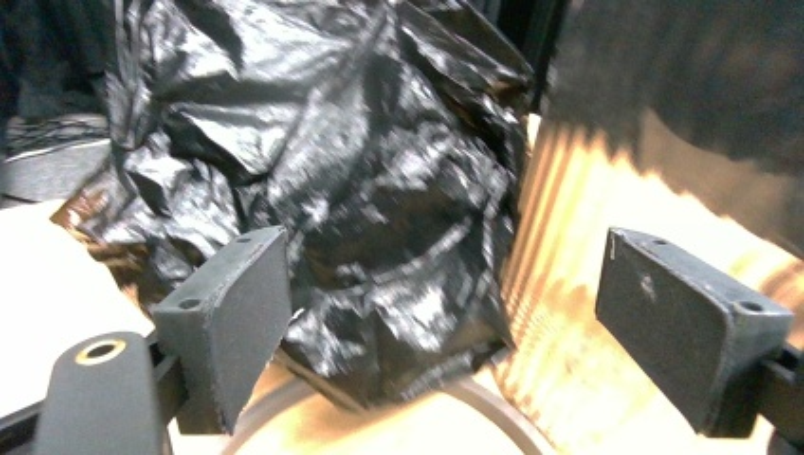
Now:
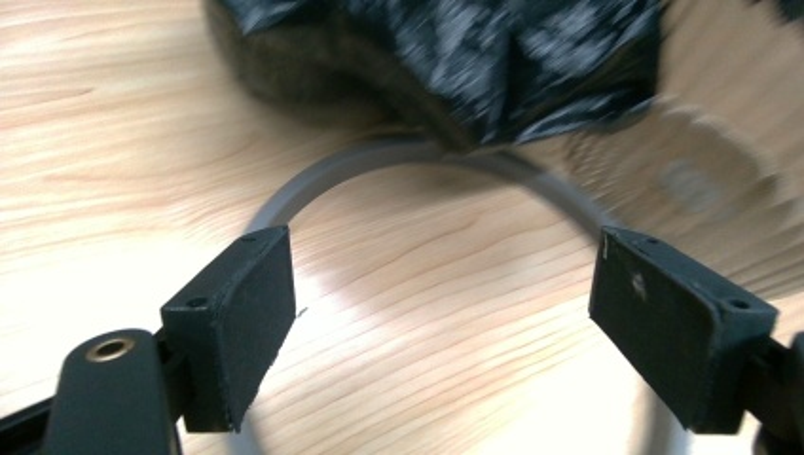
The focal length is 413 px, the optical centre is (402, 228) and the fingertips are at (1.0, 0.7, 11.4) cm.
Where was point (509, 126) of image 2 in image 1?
[386, 395]
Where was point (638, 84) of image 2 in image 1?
[489, 339]
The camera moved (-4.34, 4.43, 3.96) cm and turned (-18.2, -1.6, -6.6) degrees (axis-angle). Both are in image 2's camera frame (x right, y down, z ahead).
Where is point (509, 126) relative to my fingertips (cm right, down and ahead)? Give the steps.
Match in image 1: (386, 395)
Lens distortion: small
Without the rotation = (386, 395) rotated by (18.2, 1.6, 6.6) degrees = (388, 254)
Disparity in y = 254 − 126 = 128 px
Pixels from centre = 254 − 228 = 26 px
Depth = (focal length × move down − pixels from centre × move ahead) / disparity = (413 × 4.43 − 26 × 3.96) / 128 = (1829.59 − 102.96) / 128 = 1726.63 / 128 = 13.5 cm
Right of the camera = (x − centre x) × depth / focal length = (509 − 402) × 13.5 / 413 = 3.5 cm
Down from the camera = (y − centre y) × depth / focal length = (126 − 228) × 13.5 / 413 = -3.3 cm
From the fingertips = (right, down, depth) − fingertips = (3.5, -3.3, 13.5) − (1.0, 0.7, 11.4) = (2.5, -4.0, 2.1) cm
Between the fingers? no
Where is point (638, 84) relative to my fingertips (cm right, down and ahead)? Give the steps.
Match in image 1: (489, 339)
Lens distortion: small
Without the rotation = (489, 339) rotated by (18.2, 1.6, 6.6) degrees = (492, 215)
Disparity in x = 492 − 638 = -146 px
Pixels from centre = 492 − 402 = 90 px
Depth = (focal length × move right − pixels from centre × move ahead) / disparity = (413 × (-4.34) − 90 × 3.96) / (-146) = (-1792.42 − 356.4) / (-146) = -2148.82 / (-146) = 14.7 cm
Right of the camera = (x − centre x) × depth / focal length = (638 − 402) × 14.7 / 413 = 8.4 cm
Down from the camera = (y − centre y) × depth / focal length = (84 − 228) × 14.7 / 413 = -5.1 cm
From the fingertips = (right, down, depth) − fingertips = (8.4, -5.1, 14.7) − (1.0, 0.7, 11.4) = (7.4, -5.8, 3.3) cm
Between the fingers? no
